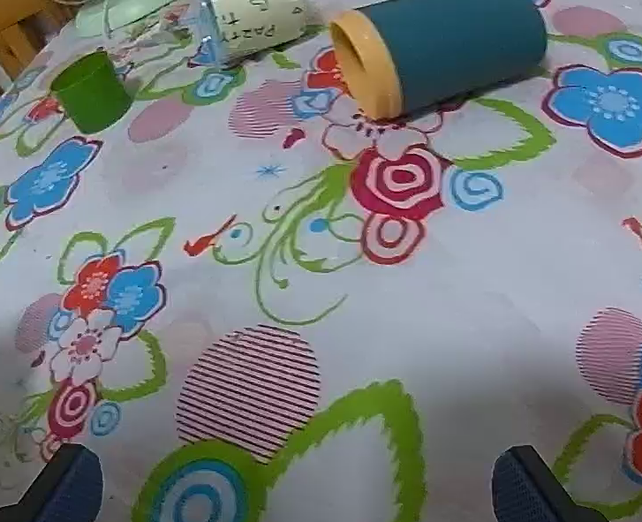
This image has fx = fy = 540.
What's the camera-distance offset of the spot at 276,101 beyond the spot at 384,501 (m)? Return JSON. -> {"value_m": 0.168}
Give the 3D distance separating the spot at 379,20 and the spot at 357,517. In m, please. Return JSON. -> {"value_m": 0.222}
Tell me how far into the scene the spot at 379,20 sits, measured from the camera. In m, please. Return JSON. -> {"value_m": 0.252}
i need the depth for the spot at 498,414
In m, please. Return JSON. -> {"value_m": 0.170}
Estimate how far from the lens the spot at 330,177 is. In m, please. Return JSON. -> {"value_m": 0.266}
Hey, which is nearer the camera, the spot at 357,517 or the spot at 339,72? Return JSON. -> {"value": "spot at 357,517"}
Please estimate how far the spot at 276,101 lies from the spot at 384,501. In m, please. Return JSON. -> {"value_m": 0.248}
